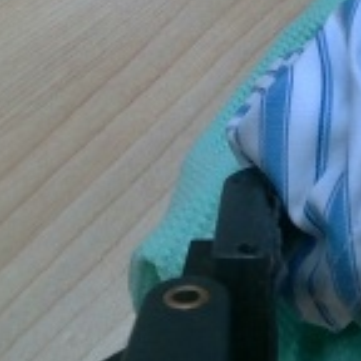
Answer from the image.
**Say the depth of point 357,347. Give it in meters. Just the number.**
0.107

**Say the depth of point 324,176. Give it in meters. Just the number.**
0.076

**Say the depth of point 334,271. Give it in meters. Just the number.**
0.079

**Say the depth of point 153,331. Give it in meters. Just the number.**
0.065

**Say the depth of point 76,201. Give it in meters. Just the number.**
0.157

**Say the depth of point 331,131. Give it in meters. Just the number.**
0.075

